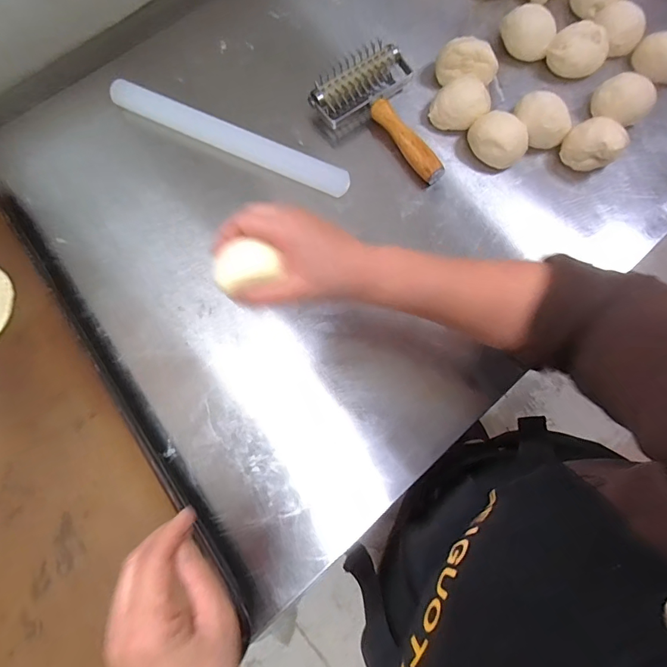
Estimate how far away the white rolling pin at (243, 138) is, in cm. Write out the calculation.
Opposite edges: (109, 89), (349, 187)
Actual span ~ 31.8 cm
Span in pixels = sqrt((349 - 109)**2 + (187 - 89)**2) = 259 px
Focal length ~ 430 px
Depth = focal length * actual span / span in pixels = 430 * 31.8 / 259 = 52.8 cm
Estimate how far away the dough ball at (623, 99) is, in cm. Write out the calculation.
Opposite edges: (590, 99), (657, 99)
Actual span ~ 8.0 cm
Span in pixels = 657 - 590 = 67 px
Depth = focal length * actual span / span in pixels = 430 * 8.0 / 67 = 51.3 cm
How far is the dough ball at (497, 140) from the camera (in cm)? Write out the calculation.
Opposite edges: (466, 140), (528, 140)
Actual span ~ 7.4 cm
Span in pixels = 528 - 466 = 62 px
Depth = focal length * actual span / span in pixels = 430 * 7.4 / 62 = 51.3 cm
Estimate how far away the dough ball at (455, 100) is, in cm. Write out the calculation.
Opposite edges: (428, 107), (491, 106)
Actual span ~ 7.6 cm
Span in pixels = sqrt((491 - 428)**2 + (107 - 106)**2) = 63 px
Depth = focal length * actual span / span in pixels = 430 * 7.6 / 63 = 51.9 cm
